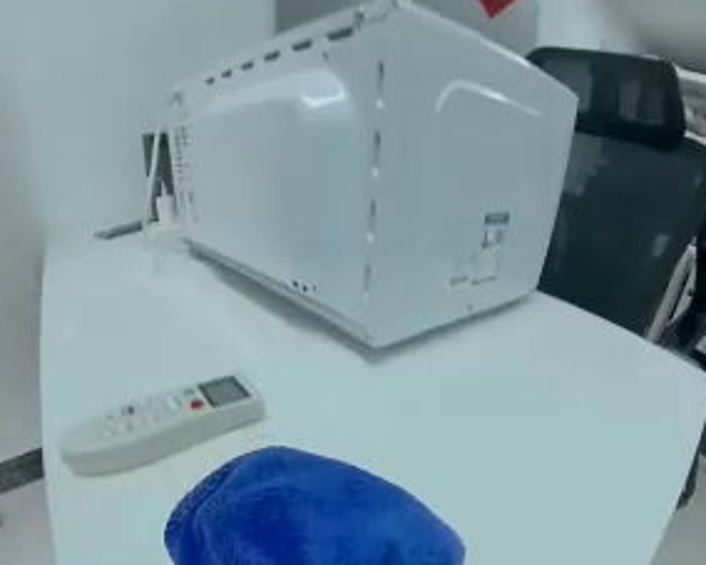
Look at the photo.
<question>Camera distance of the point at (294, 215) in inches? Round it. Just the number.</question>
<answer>13</answer>
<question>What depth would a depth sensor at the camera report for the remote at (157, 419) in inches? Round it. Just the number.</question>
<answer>8</answer>
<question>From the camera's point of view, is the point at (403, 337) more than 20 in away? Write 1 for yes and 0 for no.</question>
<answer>0</answer>
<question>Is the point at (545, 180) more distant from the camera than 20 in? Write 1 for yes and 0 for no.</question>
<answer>0</answer>
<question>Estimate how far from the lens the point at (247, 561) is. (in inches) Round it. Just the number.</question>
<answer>3</answer>
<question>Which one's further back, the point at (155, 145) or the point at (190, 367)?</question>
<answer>point at (155, 145)</answer>
